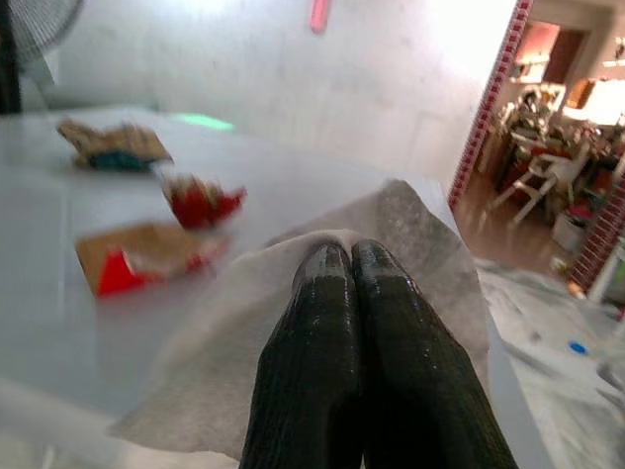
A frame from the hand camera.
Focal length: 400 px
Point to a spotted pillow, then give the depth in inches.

No spotted pillow visible

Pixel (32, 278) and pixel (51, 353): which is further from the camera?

pixel (32, 278)

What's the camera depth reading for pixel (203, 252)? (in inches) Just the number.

13.5

